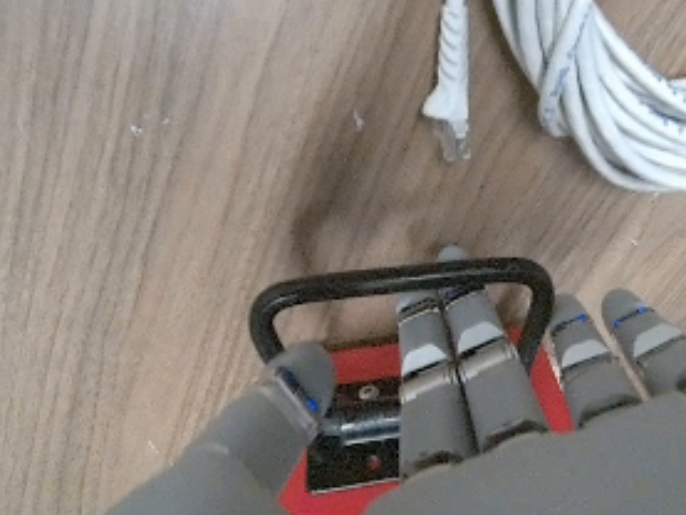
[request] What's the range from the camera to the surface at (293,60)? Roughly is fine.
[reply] 7 in.
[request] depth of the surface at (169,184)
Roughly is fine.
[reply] 8 in.
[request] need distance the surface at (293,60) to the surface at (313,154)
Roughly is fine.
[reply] 1 in.
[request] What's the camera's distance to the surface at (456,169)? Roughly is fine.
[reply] 8 in.
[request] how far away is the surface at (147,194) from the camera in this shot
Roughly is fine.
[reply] 8 in.
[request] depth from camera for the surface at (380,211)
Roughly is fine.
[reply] 8 in.
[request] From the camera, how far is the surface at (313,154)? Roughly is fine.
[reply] 8 in.
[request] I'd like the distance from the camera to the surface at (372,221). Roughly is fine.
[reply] 9 in.
